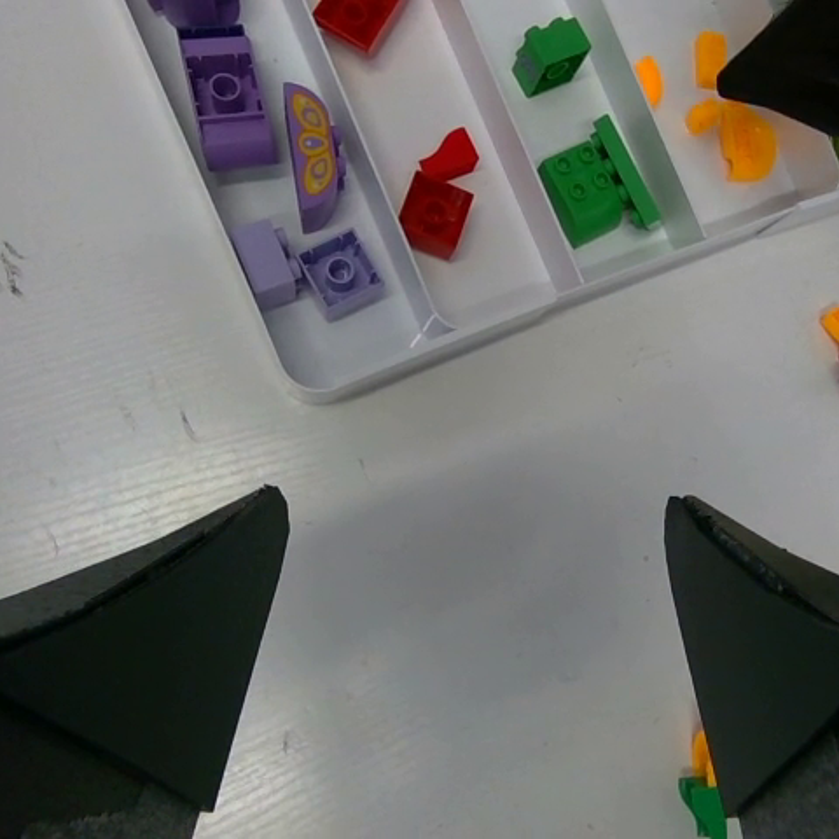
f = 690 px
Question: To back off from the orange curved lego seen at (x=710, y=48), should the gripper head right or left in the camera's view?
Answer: left

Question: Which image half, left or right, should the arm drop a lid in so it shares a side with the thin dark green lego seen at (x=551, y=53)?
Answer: right

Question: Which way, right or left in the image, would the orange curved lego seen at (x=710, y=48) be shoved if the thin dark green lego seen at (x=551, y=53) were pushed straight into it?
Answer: right

